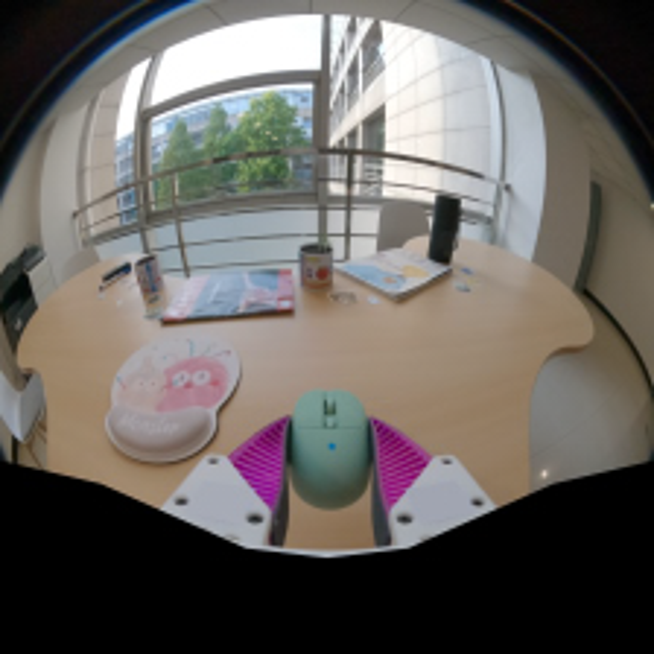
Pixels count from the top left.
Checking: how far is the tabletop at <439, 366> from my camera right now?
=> Looks like 36.1 cm.
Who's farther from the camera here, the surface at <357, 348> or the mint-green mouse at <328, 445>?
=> That would be the surface at <357, 348>.
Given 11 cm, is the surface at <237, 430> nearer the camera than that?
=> no
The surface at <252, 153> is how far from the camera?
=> 142.2 cm or so.
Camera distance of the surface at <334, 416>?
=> Maybe 13.0 cm.
